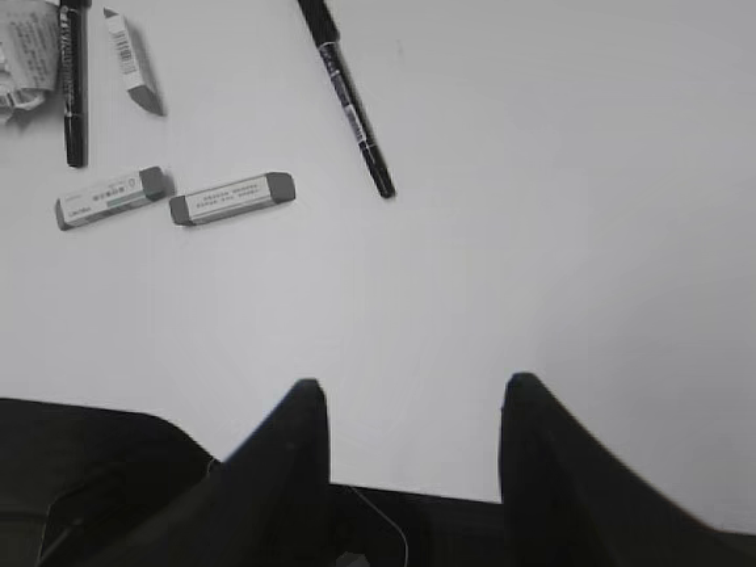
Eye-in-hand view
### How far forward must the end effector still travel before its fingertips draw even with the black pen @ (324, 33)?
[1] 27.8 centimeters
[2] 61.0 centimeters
1

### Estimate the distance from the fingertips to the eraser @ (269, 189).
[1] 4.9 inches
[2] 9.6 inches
2

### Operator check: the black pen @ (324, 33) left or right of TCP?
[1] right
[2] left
2

